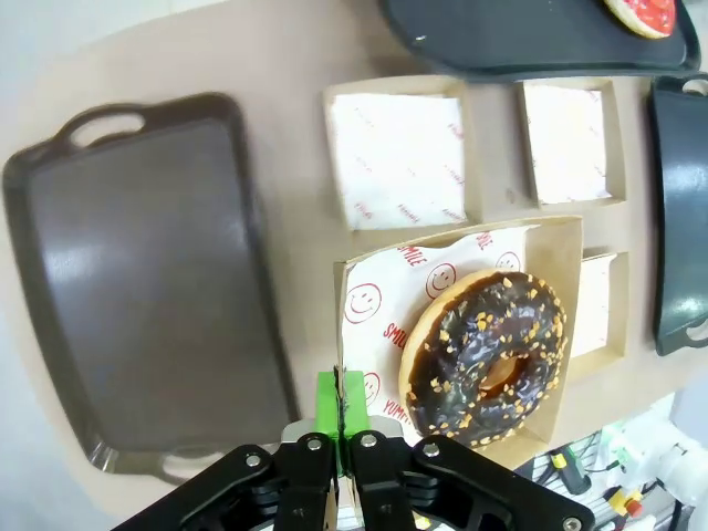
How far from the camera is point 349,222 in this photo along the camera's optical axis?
38.0cm

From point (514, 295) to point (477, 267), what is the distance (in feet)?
0.073

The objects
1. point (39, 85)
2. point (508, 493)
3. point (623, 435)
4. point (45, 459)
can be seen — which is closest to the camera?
point (508, 493)

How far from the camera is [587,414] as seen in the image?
0.475 m

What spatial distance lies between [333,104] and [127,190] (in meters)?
0.218

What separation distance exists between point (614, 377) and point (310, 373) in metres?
0.420

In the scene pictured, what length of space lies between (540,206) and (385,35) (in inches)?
9.41

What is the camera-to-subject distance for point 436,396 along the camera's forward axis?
0.162 m

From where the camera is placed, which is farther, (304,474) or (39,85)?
(39,85)

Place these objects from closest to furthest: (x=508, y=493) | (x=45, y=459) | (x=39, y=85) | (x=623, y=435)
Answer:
(x=508, y=493) < (x=39, y=85) < (x=45, y=459) < (x=623, y=435)

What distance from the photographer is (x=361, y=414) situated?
122 mm

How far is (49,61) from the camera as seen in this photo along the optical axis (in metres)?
0.304

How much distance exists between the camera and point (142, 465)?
0.398 metres

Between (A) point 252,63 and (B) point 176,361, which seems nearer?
(A) point 252,63

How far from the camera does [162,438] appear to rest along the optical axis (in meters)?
0.406

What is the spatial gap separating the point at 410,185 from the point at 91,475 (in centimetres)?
54.8

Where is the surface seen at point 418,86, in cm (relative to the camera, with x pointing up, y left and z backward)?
(17.6, -6.2, -35.3)

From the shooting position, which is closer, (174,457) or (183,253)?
(183,253)

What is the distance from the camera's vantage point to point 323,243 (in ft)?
1.255

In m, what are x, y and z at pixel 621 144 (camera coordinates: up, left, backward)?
(0.147, -0.310, -0.376)

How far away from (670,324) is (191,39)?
71.4cm

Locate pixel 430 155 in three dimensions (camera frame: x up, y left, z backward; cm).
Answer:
(11.3, -7.5, -37.6)

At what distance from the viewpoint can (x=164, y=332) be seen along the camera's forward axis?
1.243 feet
